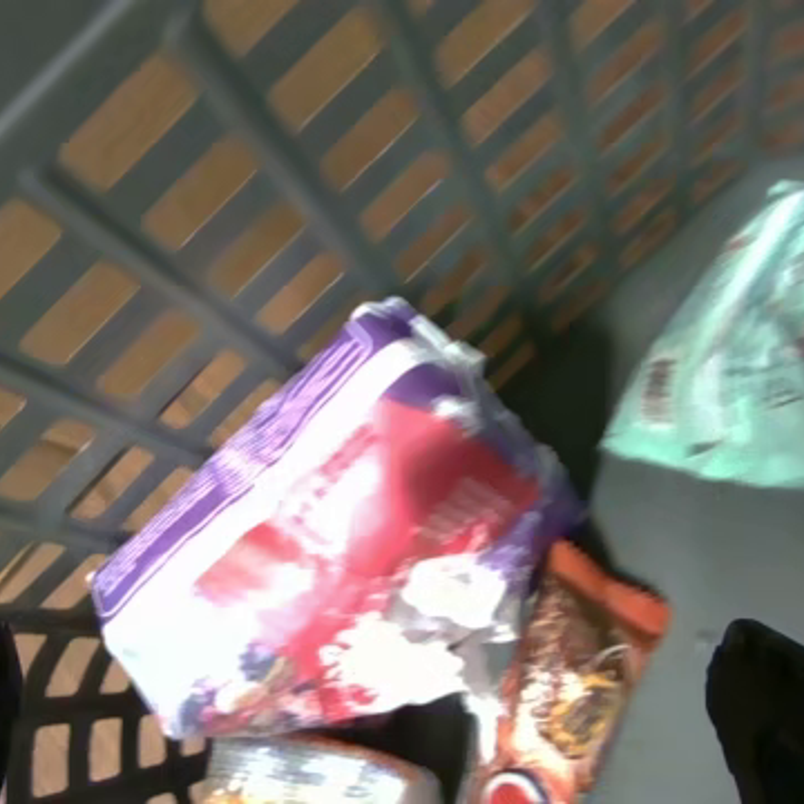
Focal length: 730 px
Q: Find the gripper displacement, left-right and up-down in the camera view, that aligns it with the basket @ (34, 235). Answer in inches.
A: Left 2.3 in, up 1.6 in.
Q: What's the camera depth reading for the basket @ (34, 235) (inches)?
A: 5.2 in.
